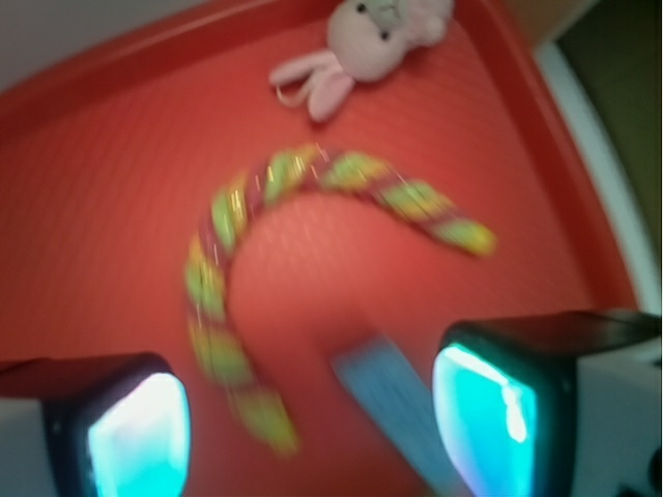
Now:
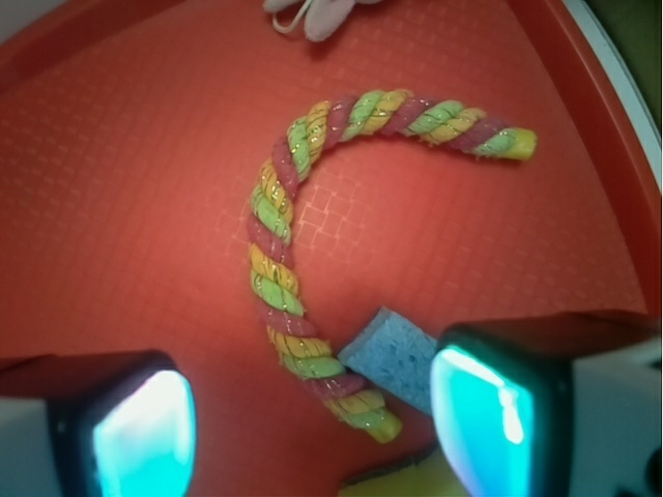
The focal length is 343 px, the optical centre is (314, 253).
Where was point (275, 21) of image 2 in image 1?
[279, 92]
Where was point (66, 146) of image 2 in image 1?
[72, 205]
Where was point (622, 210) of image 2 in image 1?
[588, 281]
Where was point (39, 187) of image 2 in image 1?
[45, 245]
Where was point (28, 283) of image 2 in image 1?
[34, 338]
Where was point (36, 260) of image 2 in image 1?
[42, 316]
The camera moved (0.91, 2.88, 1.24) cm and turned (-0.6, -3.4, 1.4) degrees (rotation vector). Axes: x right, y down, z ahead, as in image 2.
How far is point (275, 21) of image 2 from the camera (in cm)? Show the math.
Match in image 1: (279, 92)
Lens distortion: too large to triangulate
Depth by eye: about 15.3 cm
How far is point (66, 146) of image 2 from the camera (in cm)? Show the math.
Match in image 1: (72, 205)
Lens distortion: too large to triangulate
Depth by eye: about 15.4 cm
